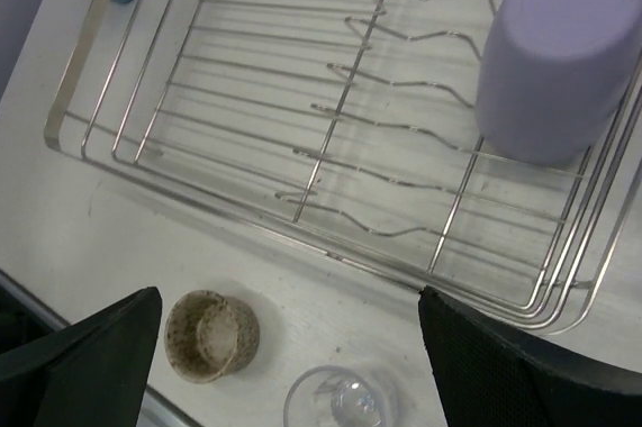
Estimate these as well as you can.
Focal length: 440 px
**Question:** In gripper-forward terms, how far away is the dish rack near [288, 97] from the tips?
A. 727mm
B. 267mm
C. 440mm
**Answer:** B

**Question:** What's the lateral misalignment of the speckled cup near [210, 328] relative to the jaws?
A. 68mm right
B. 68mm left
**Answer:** B

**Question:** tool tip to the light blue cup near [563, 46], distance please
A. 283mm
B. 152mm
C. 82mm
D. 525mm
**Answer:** B

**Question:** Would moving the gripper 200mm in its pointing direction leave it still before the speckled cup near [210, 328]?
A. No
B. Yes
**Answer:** A

